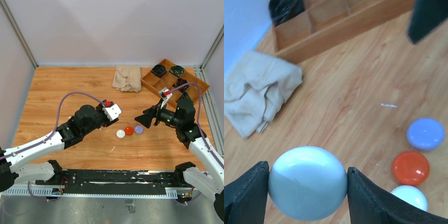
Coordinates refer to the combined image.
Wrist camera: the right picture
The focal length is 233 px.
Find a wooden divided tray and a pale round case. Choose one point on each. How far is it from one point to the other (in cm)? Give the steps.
Wooden divided tray: at (340, 28), depth ≈ 45.9 cm
Pale round case: at (307, 183), depth ≈ 13.2 cm
Difference in the image plane ≈ 25.6 cm
Depth difference = 45.9 − 13.2 = 32.7 cm
Distance = √(difference in the image plane² + depth difference²) = √(25.6² + 32.7²) = 41.5 cm
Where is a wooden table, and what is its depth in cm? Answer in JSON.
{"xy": [364, 103], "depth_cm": 41.1}
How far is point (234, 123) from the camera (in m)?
0.508
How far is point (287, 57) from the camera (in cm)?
50.2
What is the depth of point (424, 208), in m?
0.292
